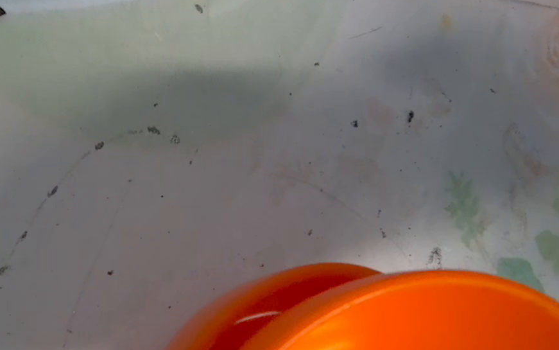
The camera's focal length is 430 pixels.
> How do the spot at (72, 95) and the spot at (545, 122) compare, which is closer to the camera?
the spot at (72, 95)
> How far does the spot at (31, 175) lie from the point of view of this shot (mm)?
129 millimetres
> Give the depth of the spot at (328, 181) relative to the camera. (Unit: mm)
199 millimetres
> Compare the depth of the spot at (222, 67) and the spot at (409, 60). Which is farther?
the spot at (409, 60)
